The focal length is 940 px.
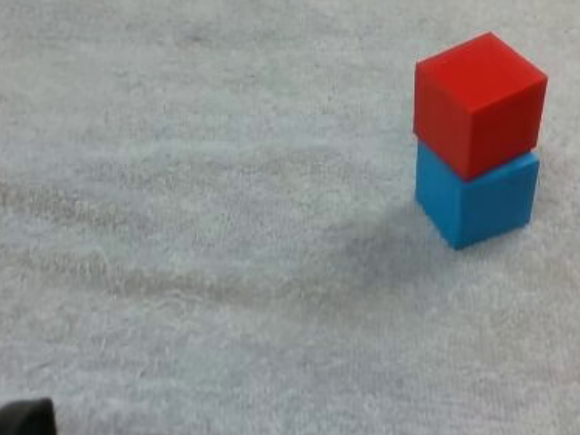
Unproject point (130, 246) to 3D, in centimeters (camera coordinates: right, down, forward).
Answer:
(-7.3, 1.3, 43.1)

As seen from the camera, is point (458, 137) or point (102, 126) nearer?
point (458, 137)

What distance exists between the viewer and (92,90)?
1.677 ft

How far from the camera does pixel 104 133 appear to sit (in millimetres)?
486

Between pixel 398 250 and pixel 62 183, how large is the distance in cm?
16.6

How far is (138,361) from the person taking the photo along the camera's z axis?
1.268 ft

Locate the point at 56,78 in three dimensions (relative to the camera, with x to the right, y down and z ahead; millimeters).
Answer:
(-127, -75, 520)

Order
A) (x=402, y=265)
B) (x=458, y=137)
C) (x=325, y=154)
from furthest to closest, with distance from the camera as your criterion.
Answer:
1. (x=325, y=154)
2. (x=402, y=265)
3. (x=458, y=137)

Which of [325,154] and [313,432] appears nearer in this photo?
[313,432]

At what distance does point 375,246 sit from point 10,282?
163mm

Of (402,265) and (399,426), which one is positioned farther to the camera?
(402,265)

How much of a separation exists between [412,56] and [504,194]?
5.50 inches

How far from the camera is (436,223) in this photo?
0.430 meters

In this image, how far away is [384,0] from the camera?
560 millimetres

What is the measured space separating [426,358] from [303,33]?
232 millimetres

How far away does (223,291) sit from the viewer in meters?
0.411

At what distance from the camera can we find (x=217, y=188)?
1.495 feet

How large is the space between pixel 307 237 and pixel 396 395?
0.305ft

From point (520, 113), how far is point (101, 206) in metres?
0.198

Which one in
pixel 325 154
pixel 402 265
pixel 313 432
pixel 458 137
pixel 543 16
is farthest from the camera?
pixel 543 16

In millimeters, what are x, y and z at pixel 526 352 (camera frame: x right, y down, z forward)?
(97, 55, 382)

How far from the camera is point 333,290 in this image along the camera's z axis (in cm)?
40.9

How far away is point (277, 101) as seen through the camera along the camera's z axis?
49.9 cm
